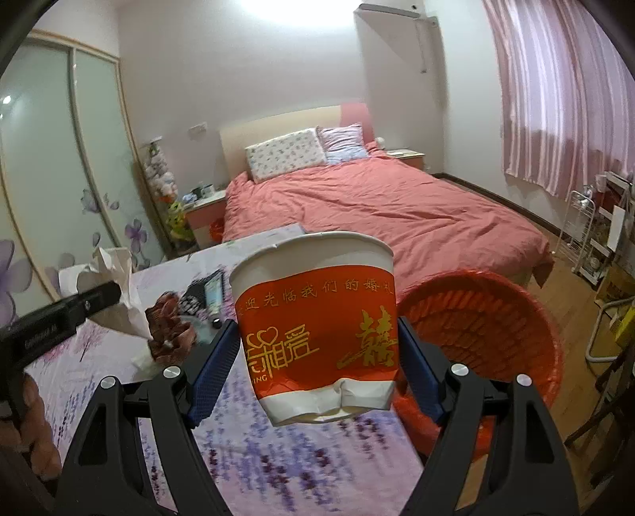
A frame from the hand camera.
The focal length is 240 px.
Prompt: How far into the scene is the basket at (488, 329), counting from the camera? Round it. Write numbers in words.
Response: Thirty-five centimetres.

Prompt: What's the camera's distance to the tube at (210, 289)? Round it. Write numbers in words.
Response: Thirty-eight centimetres.

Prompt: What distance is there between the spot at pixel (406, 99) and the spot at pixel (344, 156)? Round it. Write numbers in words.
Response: One hundred seventeen centimetres.

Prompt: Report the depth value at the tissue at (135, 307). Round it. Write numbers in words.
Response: Fifteen centimetres.

